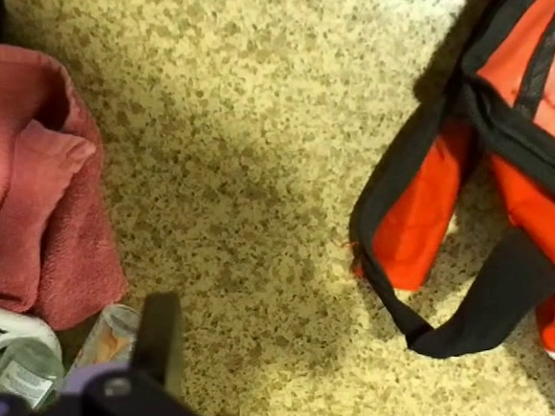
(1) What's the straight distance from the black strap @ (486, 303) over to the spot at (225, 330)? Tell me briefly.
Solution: approx 6.8 inches
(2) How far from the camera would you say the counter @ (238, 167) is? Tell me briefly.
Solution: Close to 16.7 inches.
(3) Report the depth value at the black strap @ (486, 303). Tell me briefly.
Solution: Maybe 13.4 inches.
